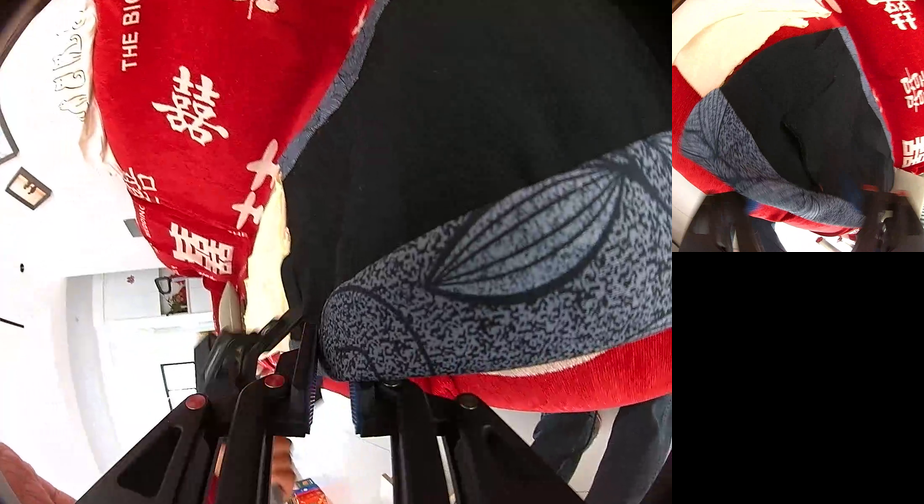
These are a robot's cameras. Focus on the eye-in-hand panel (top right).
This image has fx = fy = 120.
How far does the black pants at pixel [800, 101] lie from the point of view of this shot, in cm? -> I'd estimate 13.9cm.
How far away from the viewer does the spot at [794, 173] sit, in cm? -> Around 13.0cm.
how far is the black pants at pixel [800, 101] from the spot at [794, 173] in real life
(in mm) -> ~84mm
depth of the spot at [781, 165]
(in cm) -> 12.1cm or so.
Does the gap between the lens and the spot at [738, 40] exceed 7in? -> nope
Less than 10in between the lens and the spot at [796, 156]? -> yep
